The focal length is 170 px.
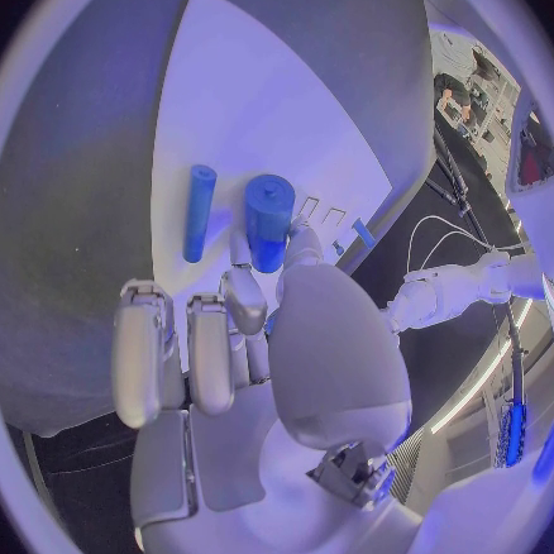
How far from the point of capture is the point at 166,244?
9.9 cm

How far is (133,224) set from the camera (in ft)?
0.257

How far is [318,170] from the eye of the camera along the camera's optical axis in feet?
0.450

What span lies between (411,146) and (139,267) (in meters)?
0.404

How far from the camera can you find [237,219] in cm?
12.5

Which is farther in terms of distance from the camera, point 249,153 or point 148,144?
point 249,153

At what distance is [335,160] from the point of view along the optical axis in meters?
0.141

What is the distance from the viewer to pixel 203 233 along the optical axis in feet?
0.315

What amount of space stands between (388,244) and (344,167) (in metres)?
0.651

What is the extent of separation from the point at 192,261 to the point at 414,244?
799 millimetres

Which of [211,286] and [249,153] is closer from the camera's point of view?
[249,153]

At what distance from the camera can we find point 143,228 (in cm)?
8.4

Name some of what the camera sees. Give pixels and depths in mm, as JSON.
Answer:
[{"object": "slim blue rod", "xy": [199, 211], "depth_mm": 84}, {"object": "board", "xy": [272, 92], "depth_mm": 73}]

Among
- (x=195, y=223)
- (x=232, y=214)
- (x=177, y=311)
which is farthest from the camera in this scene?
(x=177, y=311)

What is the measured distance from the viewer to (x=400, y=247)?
2.046 feet

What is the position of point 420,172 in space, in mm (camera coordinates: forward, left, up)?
(370, -427, 252)

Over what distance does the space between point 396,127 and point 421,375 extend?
111.5cm

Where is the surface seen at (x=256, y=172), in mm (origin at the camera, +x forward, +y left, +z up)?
(106, 14, 55)
